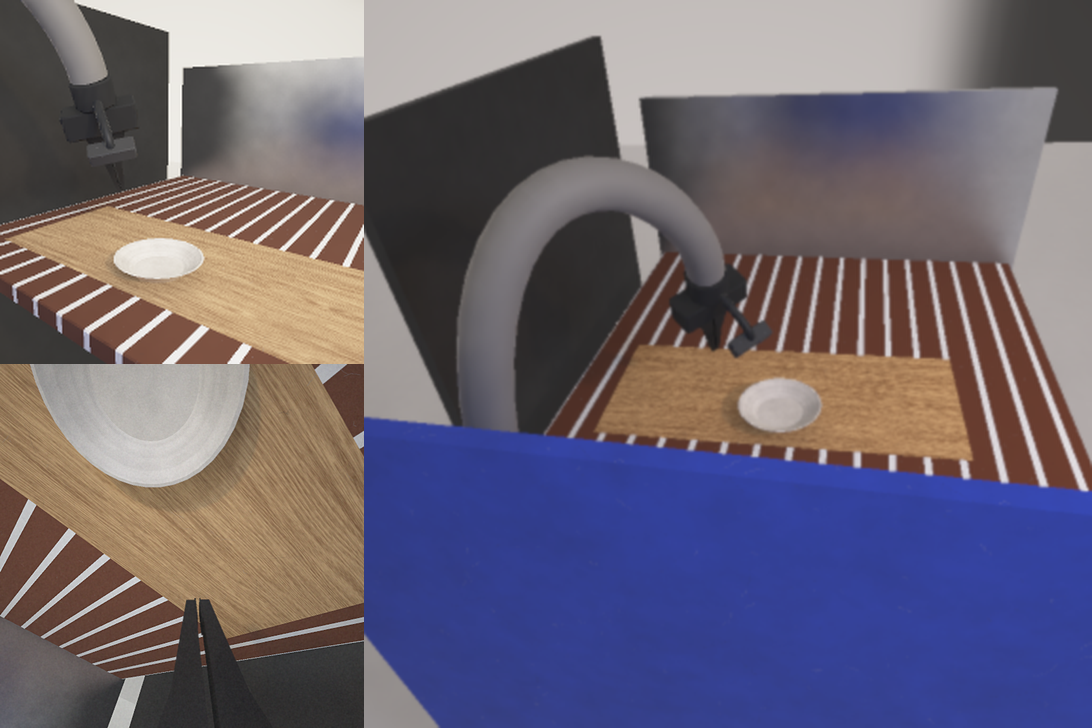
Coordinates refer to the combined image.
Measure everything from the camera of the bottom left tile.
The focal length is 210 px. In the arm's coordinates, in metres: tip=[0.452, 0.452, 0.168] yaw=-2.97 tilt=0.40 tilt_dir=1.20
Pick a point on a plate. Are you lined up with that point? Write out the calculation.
Plate: at (145, 415)
Going straight down, the gripper lands at: (213, 514)
Offset right in the image ≈ -0.063 m
Offset up in the image ≈ 0.088 m
Image right, in the arm's axes = (cos(yaw), sin(yaw)) = (cos(-2.97), sin(-2.97)) = (-0.985, -0.171)
Image up, in the arm's axes = (-sin(yaw), cos(yaw)) = (0.171, -0.985)
Move = offset right × image right + offset up × image up = -0.063 × (-0.985, -0.171) + 0.088 × (0.171, -0.985) = (0.077, -0.076) m
New position = tip + move = (0.452, 0.452) + (0.077, -0.076) = (0.529, 0.376) m
Distance to move = √(0.077² + (-0.076)²) = 0.108 m
Lined up (within 0.02 m)? 0.108 ≥ 0.02, so no
